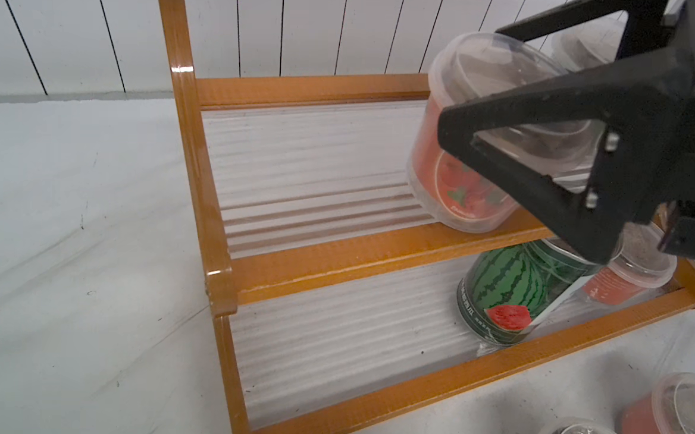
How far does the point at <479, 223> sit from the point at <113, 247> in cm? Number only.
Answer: 30.2
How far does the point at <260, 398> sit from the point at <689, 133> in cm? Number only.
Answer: 27.7
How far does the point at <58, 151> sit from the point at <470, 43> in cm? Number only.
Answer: 39.2
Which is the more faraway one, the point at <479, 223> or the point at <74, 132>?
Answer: point at <74, 132>
